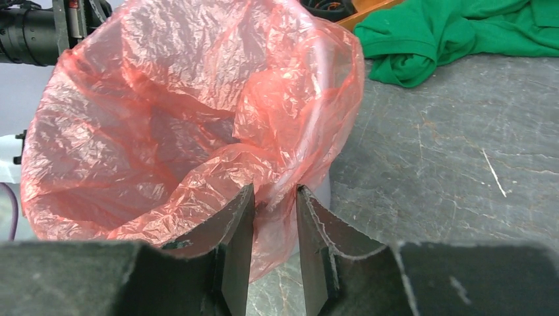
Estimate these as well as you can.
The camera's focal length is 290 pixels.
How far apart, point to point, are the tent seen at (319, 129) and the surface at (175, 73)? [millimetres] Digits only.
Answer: Tent not found.
Which is nearest the camera out of the surface at (379, 169) and the surface at (324, 120)?
Answer: surface at (324, 120)
Camera distance of the trash bag seen at (165, 118)? [millimetres] Digits only.
Answer: 291
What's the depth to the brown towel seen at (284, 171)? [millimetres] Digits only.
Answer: No brown towel in view.
